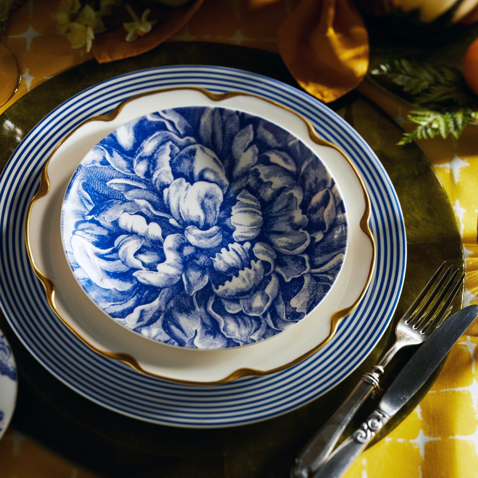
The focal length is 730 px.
> How wide must the gripper open to fit around the blue floral canapé plate at (205, 227)? [mm]
187
> From the camera, how far is the silver fork? [mm]
459
> Can you tell how far the blue floral canapé plate at (205, 227) is from the camera? [mm]
481
